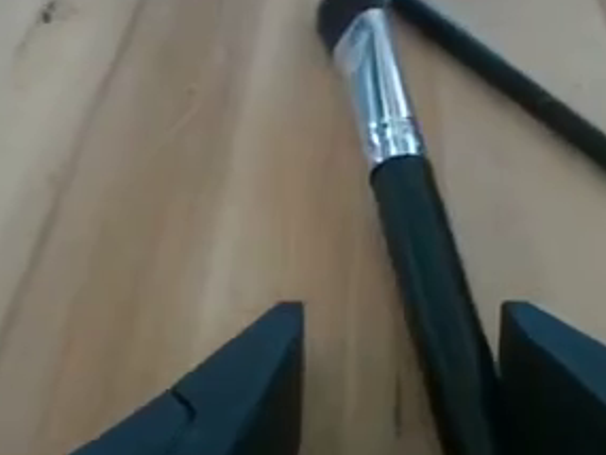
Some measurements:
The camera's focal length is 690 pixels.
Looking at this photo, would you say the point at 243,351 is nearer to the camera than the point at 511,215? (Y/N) Y
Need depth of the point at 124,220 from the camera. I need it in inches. approx. 5.2 inches
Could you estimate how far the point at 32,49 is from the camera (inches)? approx. 6.7 inches
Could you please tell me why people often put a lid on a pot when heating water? A lid keeps the heat in, so the water boils sooner.
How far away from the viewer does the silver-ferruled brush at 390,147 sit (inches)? approx. 5.0 inches
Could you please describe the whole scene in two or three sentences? A brush with a black handle and a shiny silver metal band rests on a light wooden surface. Another slim, dark stick-like object is partly visible at the upper right. Two dark gripper fingers reach in from the bottom of the view, and the picture is slightly blurry.
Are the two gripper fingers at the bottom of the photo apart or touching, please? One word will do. Apart
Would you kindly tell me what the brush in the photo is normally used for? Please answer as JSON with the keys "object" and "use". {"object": "brush", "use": "applying or spreading something such as makeup or paint"}
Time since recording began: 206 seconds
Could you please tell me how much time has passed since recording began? 206 seconds
